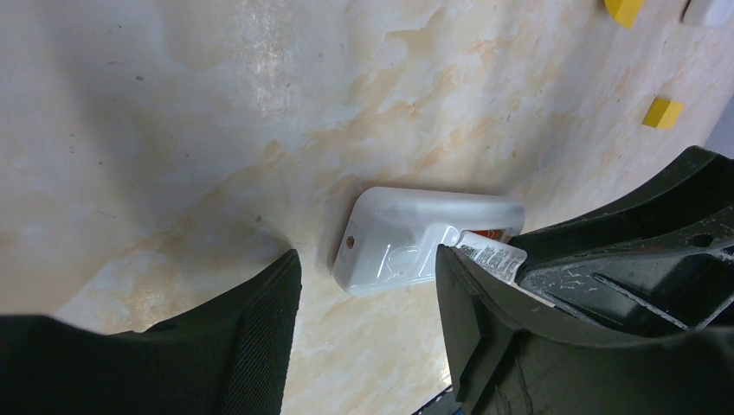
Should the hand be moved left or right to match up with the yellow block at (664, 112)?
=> Right.
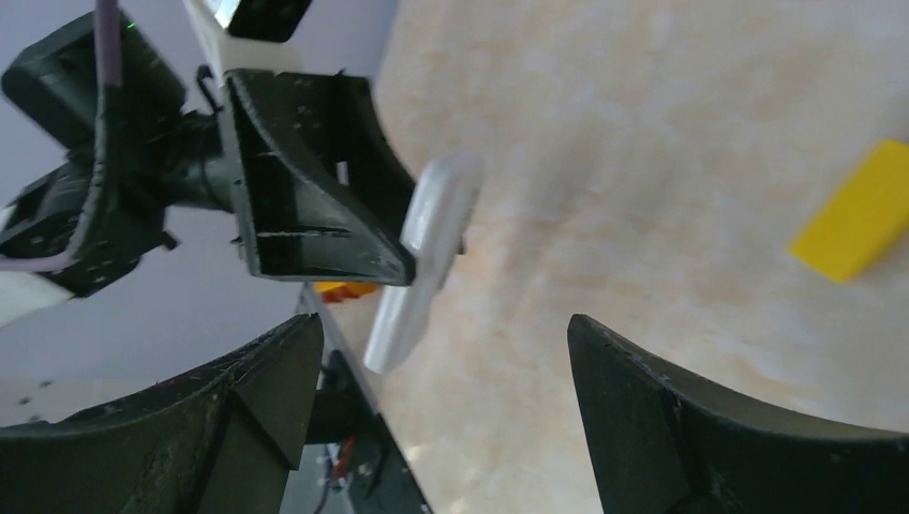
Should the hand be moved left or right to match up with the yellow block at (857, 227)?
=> Right.
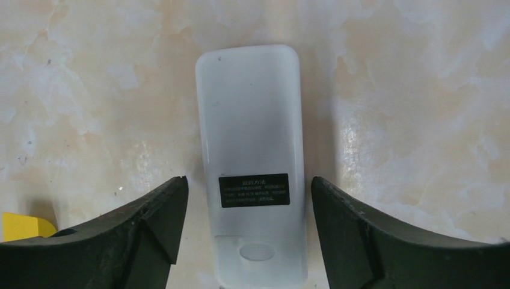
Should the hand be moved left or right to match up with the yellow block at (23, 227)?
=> Left.
